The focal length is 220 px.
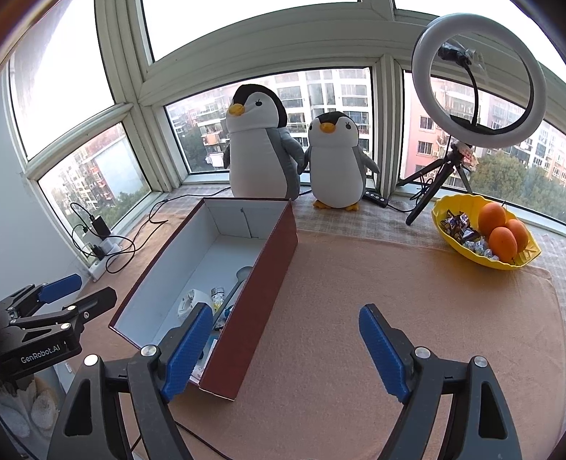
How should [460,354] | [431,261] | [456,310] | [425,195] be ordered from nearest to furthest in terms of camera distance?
[460,354] → [456,310] → [431,261] → [425,195]

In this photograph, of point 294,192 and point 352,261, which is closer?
point 352,261

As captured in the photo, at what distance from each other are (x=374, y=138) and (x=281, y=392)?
536mm

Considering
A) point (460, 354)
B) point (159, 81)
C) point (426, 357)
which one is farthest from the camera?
point (159, 81)

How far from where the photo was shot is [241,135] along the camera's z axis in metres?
0.46

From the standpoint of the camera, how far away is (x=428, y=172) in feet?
1.35

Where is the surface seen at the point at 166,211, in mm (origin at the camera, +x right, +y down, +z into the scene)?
(-370, -63, 643)

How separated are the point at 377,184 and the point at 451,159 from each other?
0.656 feet

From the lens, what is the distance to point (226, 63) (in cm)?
40.2

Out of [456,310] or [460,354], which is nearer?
[460,354]

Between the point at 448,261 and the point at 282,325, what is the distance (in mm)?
326

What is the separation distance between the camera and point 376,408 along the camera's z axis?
0.19 m

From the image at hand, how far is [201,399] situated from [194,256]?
27.0cm

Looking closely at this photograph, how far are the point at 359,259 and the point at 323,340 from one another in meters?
0.16

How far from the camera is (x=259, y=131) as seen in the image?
0.44 m

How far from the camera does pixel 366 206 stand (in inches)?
19.44

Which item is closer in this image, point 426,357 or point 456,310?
point 426,357

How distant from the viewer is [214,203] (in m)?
0.44

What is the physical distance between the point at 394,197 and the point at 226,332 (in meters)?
0.48

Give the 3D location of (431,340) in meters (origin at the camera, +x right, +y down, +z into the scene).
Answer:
(0.214, 0.154, 0.239)

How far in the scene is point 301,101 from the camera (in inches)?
18.85

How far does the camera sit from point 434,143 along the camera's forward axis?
413mm

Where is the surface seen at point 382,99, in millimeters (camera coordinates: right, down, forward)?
(204, -276, 377)
